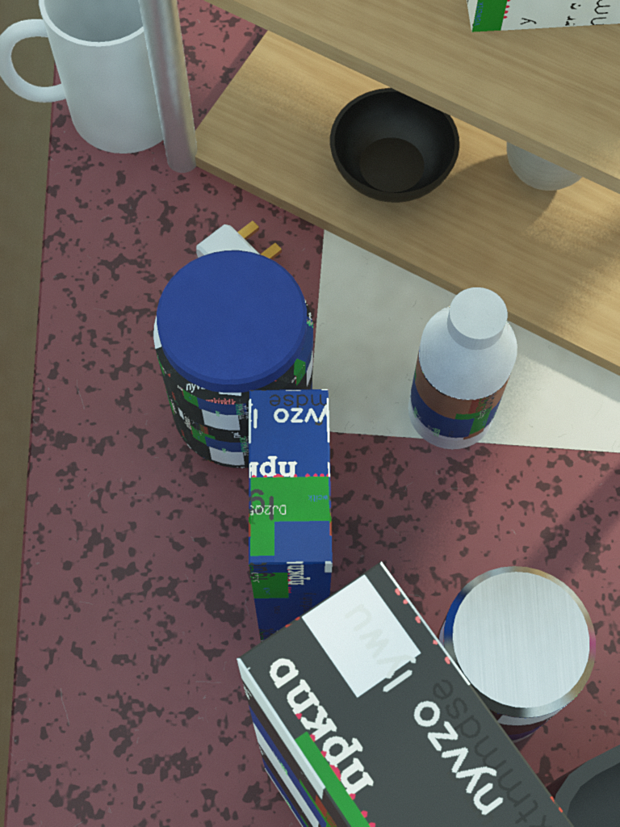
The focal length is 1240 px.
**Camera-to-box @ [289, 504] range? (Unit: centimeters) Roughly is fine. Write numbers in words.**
fifty-five centimetres

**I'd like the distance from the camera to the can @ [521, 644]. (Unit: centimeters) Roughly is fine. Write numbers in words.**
sixty centimetres

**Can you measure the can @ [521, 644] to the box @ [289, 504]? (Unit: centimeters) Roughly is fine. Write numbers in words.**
fourteen centimetres

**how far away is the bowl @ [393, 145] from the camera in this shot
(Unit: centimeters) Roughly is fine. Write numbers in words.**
eighty-two centimetres

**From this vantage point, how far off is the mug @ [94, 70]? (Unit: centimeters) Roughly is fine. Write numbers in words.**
seventy-five centimetres

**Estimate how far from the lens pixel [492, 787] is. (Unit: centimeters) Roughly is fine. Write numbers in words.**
thirty-eight centimetres

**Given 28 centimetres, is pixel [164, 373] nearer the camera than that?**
no

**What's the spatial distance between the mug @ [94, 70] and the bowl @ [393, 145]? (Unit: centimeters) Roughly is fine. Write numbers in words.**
twenty centimetres

